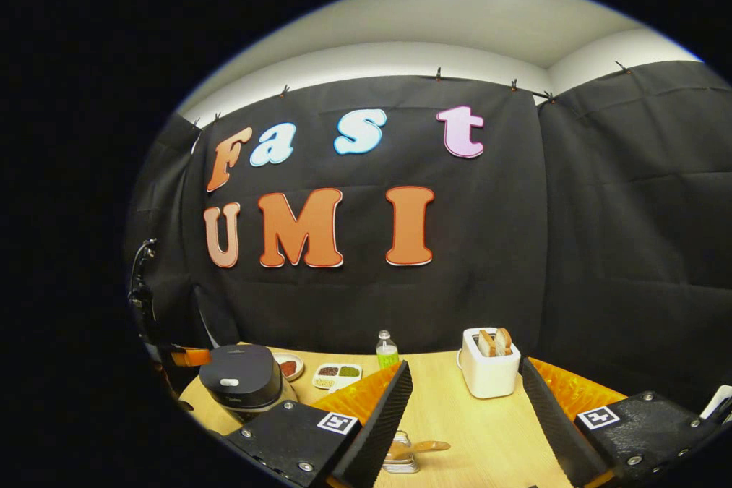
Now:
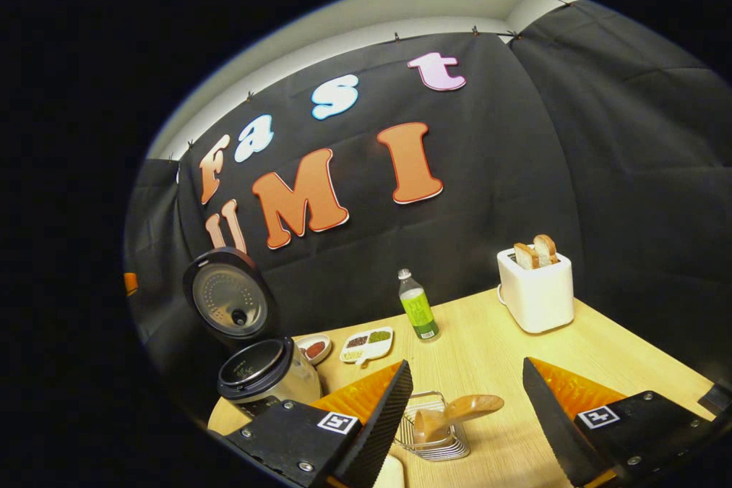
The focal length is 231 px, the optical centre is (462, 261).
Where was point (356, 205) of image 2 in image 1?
[351, 253]
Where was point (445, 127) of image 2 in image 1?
[450, 197]
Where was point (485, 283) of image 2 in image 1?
[447, 345]
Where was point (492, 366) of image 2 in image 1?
[442, 417]
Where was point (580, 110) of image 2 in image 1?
[578, 203]
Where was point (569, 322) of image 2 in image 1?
[509, 394]
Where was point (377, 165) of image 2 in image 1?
[379, 221]
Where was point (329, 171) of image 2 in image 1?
[334, 213]
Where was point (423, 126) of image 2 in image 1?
[430, 194]
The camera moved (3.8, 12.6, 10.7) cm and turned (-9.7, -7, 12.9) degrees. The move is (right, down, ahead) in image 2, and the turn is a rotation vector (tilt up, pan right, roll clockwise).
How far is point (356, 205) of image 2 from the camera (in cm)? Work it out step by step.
Match in image 1: (351, 253)
Lens distortion: too large to triangulate
Estimated depth ≈ 69.4 cm
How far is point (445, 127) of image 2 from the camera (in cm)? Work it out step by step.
Match in image 1: (450, 197)
Lens distortion: too large to triangulate
Estimated depth ≈ 67.1 cm
